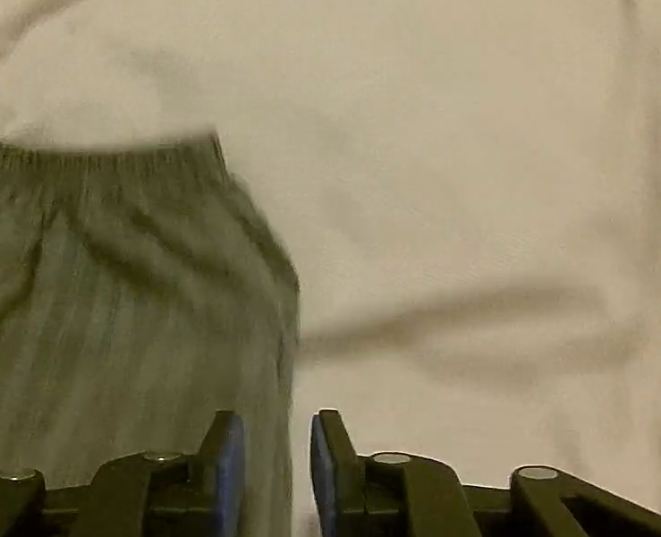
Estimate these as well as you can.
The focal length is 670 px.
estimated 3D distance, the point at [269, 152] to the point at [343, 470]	0.22 metres
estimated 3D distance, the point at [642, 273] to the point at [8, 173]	0.30 metres
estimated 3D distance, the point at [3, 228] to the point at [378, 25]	0.22 metres
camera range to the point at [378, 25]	0.35 metres
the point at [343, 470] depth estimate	0.10 metres
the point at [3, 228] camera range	0.26 metres
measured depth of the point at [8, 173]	0.28 metres
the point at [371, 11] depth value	0.35 metres
